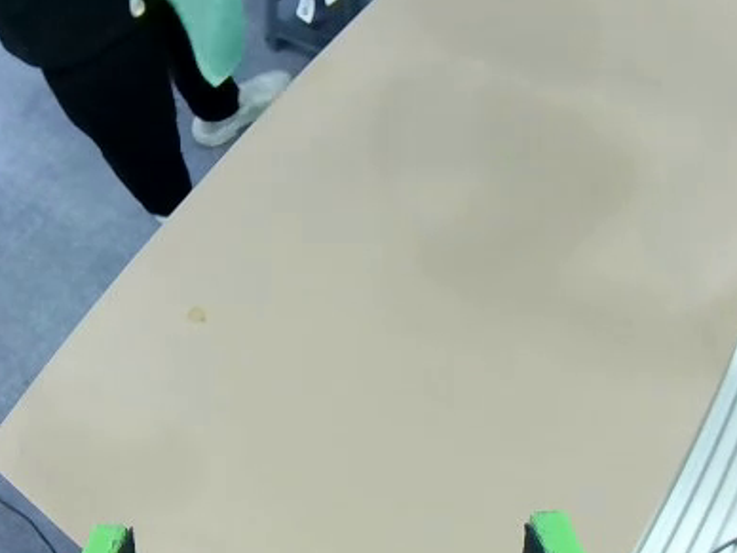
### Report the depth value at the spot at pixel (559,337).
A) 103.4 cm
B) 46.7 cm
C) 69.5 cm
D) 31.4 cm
C

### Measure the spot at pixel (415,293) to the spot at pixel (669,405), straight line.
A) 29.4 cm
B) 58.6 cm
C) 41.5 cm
A

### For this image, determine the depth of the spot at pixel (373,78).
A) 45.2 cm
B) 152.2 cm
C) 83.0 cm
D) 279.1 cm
C

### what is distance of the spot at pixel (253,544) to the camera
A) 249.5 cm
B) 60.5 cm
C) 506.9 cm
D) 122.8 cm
B

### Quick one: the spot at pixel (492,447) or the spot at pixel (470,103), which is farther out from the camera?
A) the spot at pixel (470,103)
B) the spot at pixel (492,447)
A

